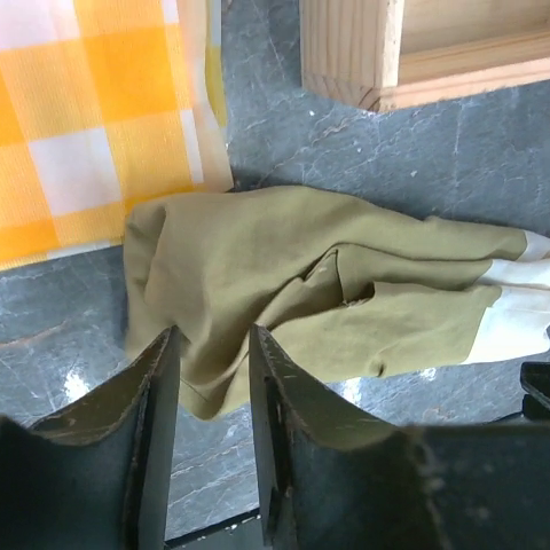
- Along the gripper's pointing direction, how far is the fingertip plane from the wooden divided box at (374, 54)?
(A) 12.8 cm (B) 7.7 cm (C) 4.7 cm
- C
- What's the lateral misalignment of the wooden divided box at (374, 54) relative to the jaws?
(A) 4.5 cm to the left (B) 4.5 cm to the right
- B
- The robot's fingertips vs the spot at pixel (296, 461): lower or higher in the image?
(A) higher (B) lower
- A
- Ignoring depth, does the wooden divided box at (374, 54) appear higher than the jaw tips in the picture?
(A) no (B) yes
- B
